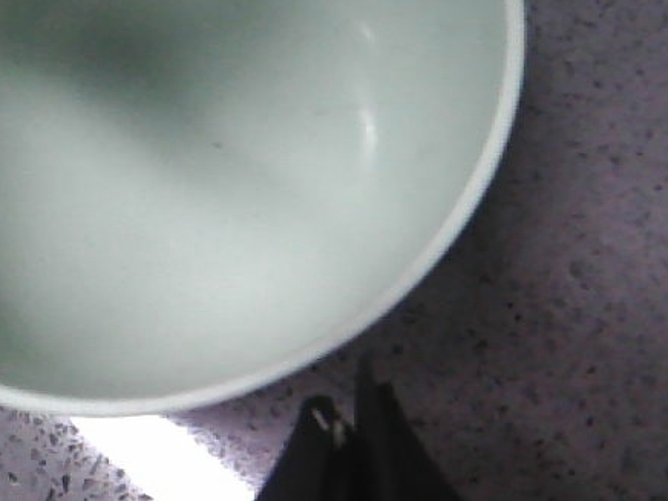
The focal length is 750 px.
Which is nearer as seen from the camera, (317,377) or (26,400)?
(26,400)

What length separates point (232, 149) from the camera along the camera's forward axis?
0.605 feet

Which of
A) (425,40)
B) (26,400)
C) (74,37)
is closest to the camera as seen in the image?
(26,400)

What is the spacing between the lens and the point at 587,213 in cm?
17.6

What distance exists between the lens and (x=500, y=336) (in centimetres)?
16.9

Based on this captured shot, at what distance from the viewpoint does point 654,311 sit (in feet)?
0.551

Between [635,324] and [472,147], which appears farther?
[635,324]

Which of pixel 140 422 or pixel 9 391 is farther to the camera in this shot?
pixel 140 422

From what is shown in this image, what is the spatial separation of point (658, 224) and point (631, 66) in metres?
0.041

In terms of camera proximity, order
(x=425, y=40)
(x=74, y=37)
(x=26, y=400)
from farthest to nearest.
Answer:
(x=74, y=37)
(x=425, y=40)
(x=26, y=400)

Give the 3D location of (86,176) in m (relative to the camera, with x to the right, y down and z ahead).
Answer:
(-0.059, -0.018, 0.181)

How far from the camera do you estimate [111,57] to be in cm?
18.7

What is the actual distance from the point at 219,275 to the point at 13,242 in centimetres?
4.6

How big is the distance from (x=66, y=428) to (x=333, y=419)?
0.300ft

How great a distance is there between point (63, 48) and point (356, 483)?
0.443ft

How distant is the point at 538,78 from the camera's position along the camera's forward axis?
0.187 metres

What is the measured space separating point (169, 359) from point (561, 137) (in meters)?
0.105

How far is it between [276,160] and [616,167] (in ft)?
0.264

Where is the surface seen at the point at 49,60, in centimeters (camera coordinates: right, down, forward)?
(-6.8, -4.5, 18.2)

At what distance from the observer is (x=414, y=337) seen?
6.74 inches

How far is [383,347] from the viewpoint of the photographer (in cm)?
17.1

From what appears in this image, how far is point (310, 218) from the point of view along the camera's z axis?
0.574ft

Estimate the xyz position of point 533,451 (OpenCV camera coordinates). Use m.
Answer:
(0.043, 0.043, 0.162)
